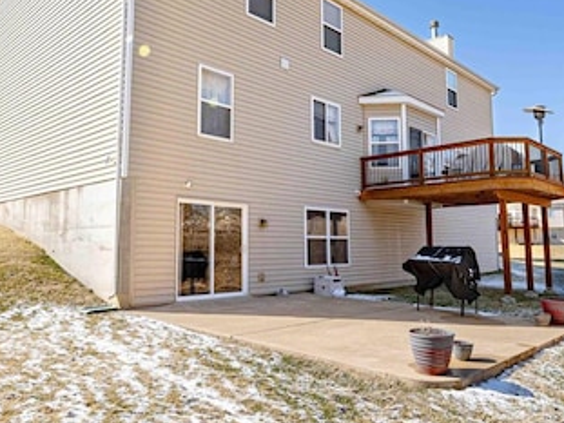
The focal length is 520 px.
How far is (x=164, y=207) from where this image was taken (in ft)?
32.2

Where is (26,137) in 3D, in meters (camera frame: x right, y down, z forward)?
(-6.37, -1.92, 13.12)

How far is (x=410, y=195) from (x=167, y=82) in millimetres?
6935

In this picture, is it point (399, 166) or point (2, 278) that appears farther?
point (399, 166)

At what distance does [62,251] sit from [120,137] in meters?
3.06

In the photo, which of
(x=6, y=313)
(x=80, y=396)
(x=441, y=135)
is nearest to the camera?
(x=80, y=396)

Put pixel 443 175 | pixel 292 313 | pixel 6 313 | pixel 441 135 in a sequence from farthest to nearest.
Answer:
1. pixel 441 135
2. pixel 443 175
3. pixel 292 313
4. pixel 6 313

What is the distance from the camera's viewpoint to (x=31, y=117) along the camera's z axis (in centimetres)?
1287

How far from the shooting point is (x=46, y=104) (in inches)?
481

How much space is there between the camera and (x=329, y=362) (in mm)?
6378

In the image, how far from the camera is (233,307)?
9.94 meters

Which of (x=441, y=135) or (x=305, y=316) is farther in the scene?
(x=441, y=135)

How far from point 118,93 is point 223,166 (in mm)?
2642

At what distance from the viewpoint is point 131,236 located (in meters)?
9.26

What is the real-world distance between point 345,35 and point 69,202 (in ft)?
28.2

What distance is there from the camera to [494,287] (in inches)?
583

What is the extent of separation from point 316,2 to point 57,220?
836 centimetres

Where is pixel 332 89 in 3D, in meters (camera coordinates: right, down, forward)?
(1.38, -3.36, 13.88)

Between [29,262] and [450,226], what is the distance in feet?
42.9

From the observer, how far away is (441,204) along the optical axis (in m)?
15.8

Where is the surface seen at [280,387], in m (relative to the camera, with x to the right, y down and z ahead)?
(-0.01, 1.75, 5.60)

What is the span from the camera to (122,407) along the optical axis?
4.93m

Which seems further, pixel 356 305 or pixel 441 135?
pixel 441 135
